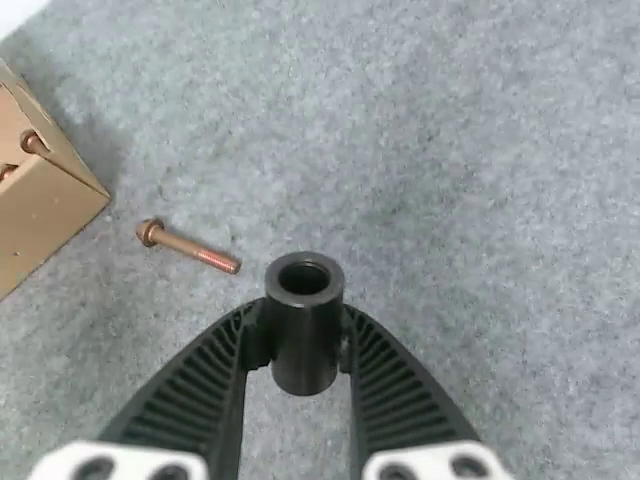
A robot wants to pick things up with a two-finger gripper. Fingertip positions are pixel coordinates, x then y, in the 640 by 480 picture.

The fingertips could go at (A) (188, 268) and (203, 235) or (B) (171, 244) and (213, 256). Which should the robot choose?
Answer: A

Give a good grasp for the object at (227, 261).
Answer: [[182, 273], [202, 228]]

